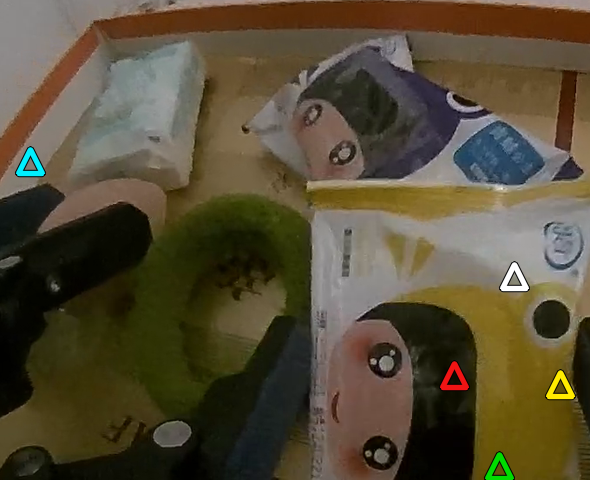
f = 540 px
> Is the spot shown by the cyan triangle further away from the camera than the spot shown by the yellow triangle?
yes
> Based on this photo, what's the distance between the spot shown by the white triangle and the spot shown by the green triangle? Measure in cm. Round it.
They're about 5 cm apart.
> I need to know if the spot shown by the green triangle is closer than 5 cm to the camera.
no
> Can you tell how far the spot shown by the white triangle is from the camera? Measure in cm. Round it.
About 12 cm.
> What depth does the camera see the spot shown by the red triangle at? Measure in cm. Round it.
It's 12 cm away.
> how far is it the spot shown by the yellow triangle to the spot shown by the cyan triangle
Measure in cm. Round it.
That's roughly 27 cm.
